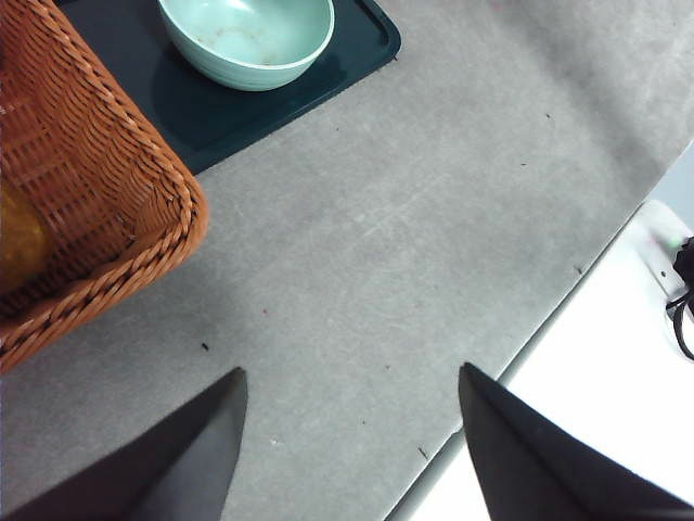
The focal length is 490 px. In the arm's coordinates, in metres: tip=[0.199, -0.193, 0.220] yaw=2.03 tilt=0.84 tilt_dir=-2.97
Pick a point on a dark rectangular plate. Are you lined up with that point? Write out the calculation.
Dark rectangular plate: pixel (218, 109)
Going straight down, the gripper lands at: (257, 446)
Error right in the image ~ -0.048 m
Error up in the image ~ 0.229 m
Image right, in the arm's axes = (cos(yaw), sin(yaw)) = (cos(2.03), sin(2.03)) = (-0.443, 0.896)
Image up, in the arm's axes = (-sin(yaw), cos(yaw)) = (-0.896, -0.443)
Move = error right * image right + error up * image up = -0.048 * (-0.443, 0.896) + 0.229 * (-0.896, -0.443) = (-0.184, -0.144) m
Goal = tip + move = (0.199, -0.193) + (-0.184, -0.144) = (0.015, -0.337) m
Distance to move = sqrt((-0.184)**2 + (-0.144)**2) = 0.234 m
Lined up (within 0.02 m)? 0.234 >= 0.02, so no
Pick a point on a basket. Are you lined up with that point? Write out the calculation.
Basket: pixel (88, 217)
Going straight down, the gripper lands at: (257, 446)
Error right in the image ~ -0.113 m
Error up in the image ~ 0.125 m
Image right, in the arm's axes = (cos(yaw), sin(yaw)) = (cos(2.03), sin(2.03)) = (-0.443, 0.896)
Image up, in the arm's axes = (-sin(yaw), cos(yaw)) = (-0.896, -0.443)
Move = error right * image right + error up * image up = -0.113 * (-0.443, 0.896) + 0.125 * (-0.896, -0.443) = (-0.062, -0.157) m
Goal = tip + move = (0.199, -0.193) + (-0.062, -0.157) = (0.137, -0.350) m
Distance to move = sqrt((-0.062)**2 + (-0.157)**2) = 0.169 m
Lined up (within 0.02 m)? 0.169 >= 0.02, so no
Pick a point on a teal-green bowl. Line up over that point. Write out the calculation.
Teal-green bowl: pixel (247, 37)
Going straight down, the gripper lands at: (257, 446)
Error right in the image ~ -0.034 m
Error up in the image ~ 0.302 m
Image right, in the arm's axes = (cos(yaw), sin(yaw)) = (cos(2.03), sin(2.03)) = (-0.443, 0.896)
Image up, in the arm's axes = (-sin(yaw), cos(yaw)) = (-0.896, -0.443)
Move = error right * image right + error up * image up = -0.034 * (-0.443, 0.896) + 0.302 * (-0.896, -0.443) = (-0.256, -0.164) m
Goal = tip + move = (0.199, -0.193) + (-0.256, -0.164) = (-0.057, -0.357) m
Distance to move = sqrt((-0.256)**2 + (-0.164)**2) = 0.304 m
Lined up already (within 0.02 m)? 0.304 >= 0.02, so no
